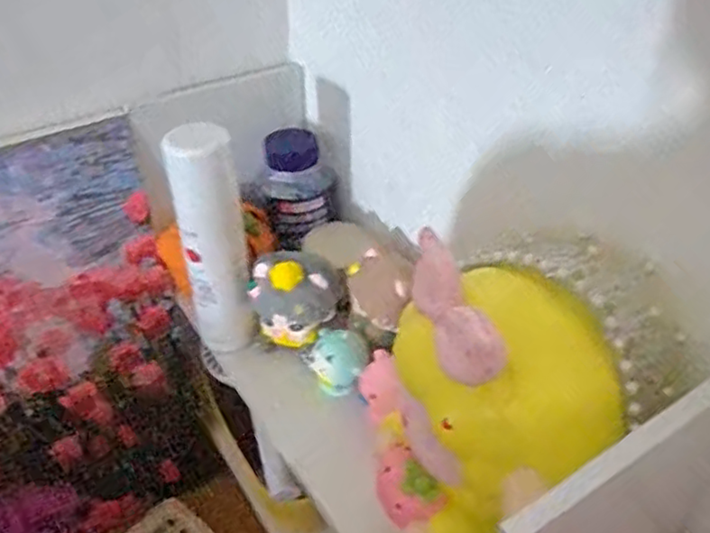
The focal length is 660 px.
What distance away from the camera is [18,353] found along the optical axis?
521 mm

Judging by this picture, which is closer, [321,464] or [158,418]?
[321,464]

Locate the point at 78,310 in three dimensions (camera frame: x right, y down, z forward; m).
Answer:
(-0.226, 0.036, 0.535)

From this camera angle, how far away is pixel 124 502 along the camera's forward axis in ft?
2.092

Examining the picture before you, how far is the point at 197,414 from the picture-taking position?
0.655m

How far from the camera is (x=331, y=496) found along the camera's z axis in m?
0.492

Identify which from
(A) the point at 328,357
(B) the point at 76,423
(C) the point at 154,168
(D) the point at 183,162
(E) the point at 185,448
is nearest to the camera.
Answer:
(D) the point at 183,162

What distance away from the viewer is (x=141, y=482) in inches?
25.30

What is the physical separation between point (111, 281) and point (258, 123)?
0.587 feet

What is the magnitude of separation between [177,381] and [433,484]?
0.349m

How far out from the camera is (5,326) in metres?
0.506

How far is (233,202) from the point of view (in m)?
0.435

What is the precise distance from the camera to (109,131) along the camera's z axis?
488 mm

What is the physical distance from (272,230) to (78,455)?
27.5cm

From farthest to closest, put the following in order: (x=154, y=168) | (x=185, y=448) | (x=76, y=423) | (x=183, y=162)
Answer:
(x=185, y=448)
(x=76, y=423)
(x=154, y=168)
(x=183, y=162)

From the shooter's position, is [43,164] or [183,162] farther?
[43,164]

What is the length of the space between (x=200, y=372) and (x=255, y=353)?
13.8 cm

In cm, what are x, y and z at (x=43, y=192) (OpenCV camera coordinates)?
(-22.8, -5.4, 47.9)

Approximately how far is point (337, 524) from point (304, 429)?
0.074 metres

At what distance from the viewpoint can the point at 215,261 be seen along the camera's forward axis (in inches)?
18.48

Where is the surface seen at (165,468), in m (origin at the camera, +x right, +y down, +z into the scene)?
(-0.189, 0.201, 0.653)

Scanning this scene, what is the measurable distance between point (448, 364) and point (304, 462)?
0.259 meters

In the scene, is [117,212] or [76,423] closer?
[117,212]
